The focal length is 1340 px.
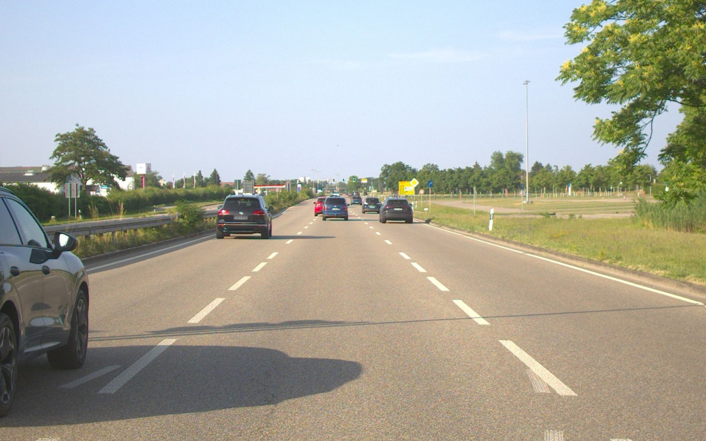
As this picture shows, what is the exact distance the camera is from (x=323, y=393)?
415 inches

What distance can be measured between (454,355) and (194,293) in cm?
906

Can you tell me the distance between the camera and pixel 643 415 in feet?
31.5

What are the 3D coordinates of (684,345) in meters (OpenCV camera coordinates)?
(3.57, 1.33, 14.40)

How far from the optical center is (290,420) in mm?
9279

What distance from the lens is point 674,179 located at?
36858 millimetres

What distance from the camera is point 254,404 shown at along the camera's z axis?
9.98 m

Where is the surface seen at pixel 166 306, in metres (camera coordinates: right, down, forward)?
(-2.61, 1.19, 18.76)

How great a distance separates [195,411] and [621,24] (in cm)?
2734

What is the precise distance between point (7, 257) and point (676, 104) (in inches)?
1161

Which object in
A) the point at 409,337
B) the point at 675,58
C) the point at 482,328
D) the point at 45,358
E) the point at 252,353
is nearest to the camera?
the point at 45,358

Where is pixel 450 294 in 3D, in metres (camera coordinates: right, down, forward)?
(1.56, 1.18, 21.44)

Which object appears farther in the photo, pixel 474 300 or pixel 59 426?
pixel 474 300

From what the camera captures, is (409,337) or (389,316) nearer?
(409,337)

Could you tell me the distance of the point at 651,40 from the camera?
33262 mm

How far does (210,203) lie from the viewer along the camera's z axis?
54.2 metres

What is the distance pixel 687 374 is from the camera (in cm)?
1193

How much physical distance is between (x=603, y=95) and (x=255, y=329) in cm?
2337

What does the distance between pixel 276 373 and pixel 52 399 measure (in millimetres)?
2232

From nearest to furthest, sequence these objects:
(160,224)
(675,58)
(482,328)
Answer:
(482,328)
(675,58)
(160,224)

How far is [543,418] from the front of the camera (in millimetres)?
9487

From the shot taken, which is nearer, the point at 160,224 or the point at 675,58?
the point at 675,58

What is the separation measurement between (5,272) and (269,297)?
11.8 m
